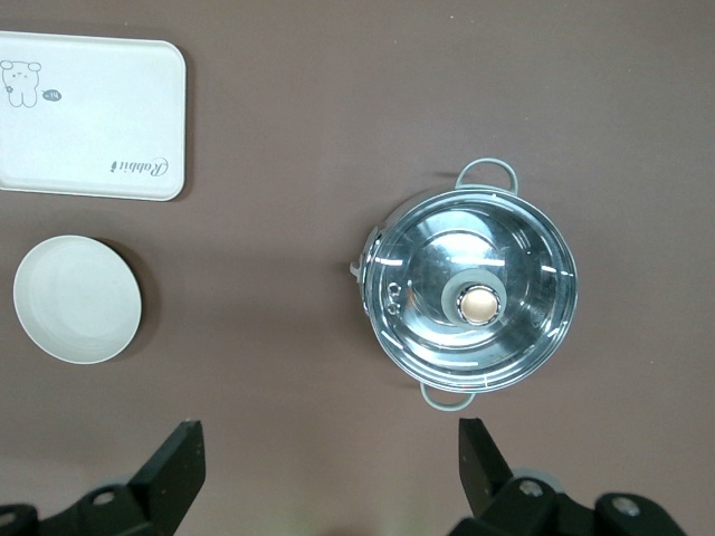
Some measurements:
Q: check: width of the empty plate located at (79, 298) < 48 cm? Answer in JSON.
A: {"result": true}
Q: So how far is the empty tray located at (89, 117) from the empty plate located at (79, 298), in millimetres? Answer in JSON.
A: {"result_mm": 273}
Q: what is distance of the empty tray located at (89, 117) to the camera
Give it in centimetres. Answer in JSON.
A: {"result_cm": 62.4}
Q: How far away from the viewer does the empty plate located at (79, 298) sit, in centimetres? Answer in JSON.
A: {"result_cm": 66.6}
